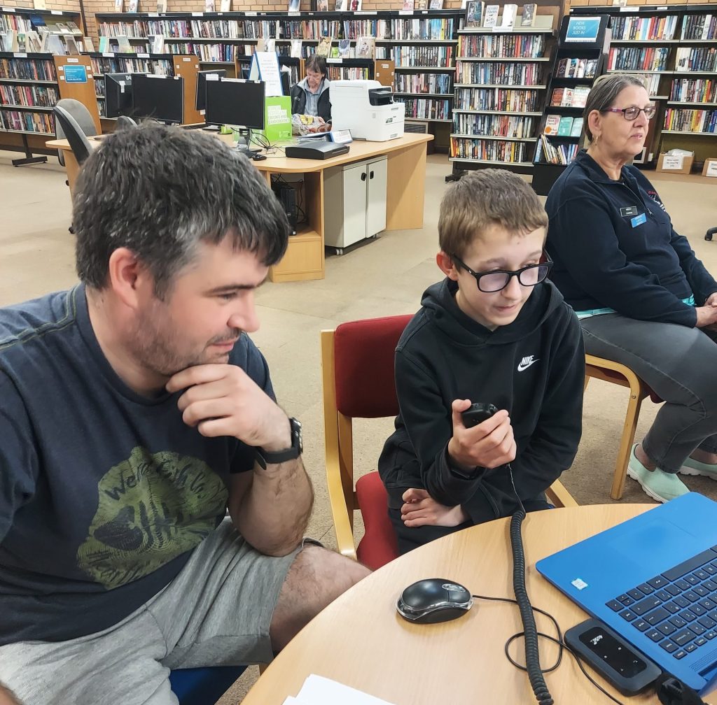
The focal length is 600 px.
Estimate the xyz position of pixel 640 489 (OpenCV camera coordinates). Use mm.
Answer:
(1023, 499, 2168)

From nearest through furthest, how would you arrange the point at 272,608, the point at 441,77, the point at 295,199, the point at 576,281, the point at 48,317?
the point at 48,317
the point at 272,608
the point at 576,281
the point at 295,199
the point at 441,77

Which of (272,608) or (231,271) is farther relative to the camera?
(272,608)

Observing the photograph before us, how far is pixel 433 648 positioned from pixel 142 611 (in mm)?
534

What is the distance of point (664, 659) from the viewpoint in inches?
28.5

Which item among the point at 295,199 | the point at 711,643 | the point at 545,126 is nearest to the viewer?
the point at 711,643

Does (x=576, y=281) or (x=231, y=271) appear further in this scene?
(x=576, y=281)

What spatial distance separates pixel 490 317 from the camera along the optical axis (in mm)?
1220

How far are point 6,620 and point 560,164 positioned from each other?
6.39 m

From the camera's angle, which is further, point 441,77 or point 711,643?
point 441,77

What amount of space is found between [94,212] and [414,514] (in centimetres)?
81

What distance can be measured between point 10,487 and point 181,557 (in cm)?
36

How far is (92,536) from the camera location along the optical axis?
0.90 meters

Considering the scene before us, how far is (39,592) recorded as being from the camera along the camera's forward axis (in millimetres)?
911

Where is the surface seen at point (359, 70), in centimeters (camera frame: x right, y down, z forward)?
(1, -353, 746)

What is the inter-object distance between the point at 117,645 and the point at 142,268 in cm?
62

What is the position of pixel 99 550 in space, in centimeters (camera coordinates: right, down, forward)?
(-40, 30, 92)

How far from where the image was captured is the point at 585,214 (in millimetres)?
1939

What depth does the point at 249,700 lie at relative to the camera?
0.69 m

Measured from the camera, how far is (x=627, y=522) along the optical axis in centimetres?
95

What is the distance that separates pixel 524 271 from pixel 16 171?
27.3 ft

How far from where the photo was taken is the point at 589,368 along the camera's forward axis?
6.82 ft

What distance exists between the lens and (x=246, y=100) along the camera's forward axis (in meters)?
4.33
